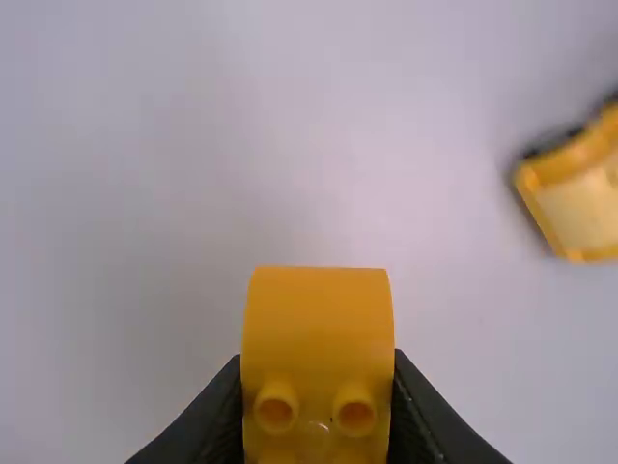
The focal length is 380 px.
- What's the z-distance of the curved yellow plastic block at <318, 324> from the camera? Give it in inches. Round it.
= 3
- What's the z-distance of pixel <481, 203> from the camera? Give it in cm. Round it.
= 19
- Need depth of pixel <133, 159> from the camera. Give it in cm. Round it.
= 18
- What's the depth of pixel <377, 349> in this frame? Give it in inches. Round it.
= 3
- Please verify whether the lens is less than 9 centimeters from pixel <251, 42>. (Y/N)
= N
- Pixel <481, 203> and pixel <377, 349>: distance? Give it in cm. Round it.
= 14
